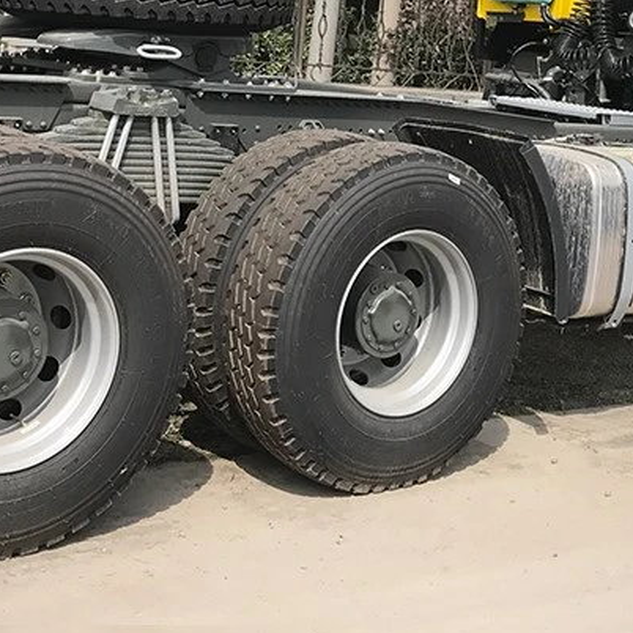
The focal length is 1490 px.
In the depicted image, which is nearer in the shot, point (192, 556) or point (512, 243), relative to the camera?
point (192, 556)

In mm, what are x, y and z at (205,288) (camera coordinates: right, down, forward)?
(-344, -87, 4608)

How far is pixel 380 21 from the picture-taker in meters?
13.8

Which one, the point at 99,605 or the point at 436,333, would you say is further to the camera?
the point at 436,333

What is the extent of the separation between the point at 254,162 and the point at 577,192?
1270mm

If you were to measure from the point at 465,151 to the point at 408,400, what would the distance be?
1.04 metres

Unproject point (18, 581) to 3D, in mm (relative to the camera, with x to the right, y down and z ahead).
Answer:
(-771, 682, 3913)

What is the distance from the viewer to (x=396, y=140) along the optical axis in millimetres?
5072

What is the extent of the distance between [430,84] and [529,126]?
851 cm

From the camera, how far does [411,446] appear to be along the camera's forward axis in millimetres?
4794

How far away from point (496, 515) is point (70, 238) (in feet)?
5.30

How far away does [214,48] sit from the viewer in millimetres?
5076

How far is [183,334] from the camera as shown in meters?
4.28

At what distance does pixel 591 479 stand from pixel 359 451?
904mm

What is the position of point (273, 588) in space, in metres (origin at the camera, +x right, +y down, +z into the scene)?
(-0.11, 0.71, 3.98)

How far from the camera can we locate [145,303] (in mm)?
4170

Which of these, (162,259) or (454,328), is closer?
(162,259)

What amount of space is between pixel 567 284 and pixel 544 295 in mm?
101

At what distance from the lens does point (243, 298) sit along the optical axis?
14.8 feet

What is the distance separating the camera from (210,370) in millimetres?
4640

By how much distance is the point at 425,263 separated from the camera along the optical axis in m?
4.96
